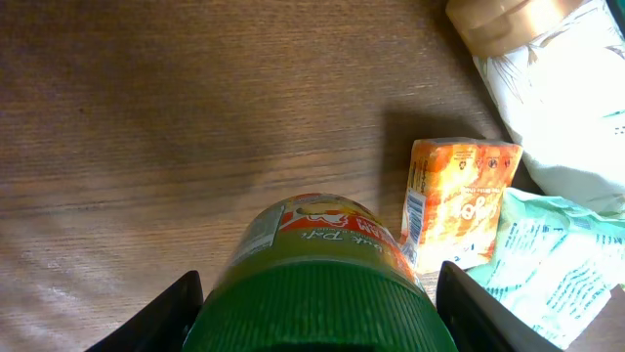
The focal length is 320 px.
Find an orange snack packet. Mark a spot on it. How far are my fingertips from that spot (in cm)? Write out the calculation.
Where the fingertips would meet: pixel (310, 289), depth: about 9.5 cm
Orange snack packet: pixel (463, 167), depth: about 16.0 cm
Forward = object depth - fingertip depth = 16.0 - 9.5 = 6.5 cm
Right of the fingertips: about 7.7 cm
Down from the fingertips: about -3.8 cm
Straight-line distance = sqrt(forward^2 + right^2 + down^2) = sqrt(6.5^2 + 7.7^2 + (-3.8)^2) = 10.8 cm
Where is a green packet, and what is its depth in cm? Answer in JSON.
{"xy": [552, 273], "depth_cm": 17.3}
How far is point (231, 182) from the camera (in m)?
0.18
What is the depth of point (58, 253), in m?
0.18
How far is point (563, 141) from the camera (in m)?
0.16
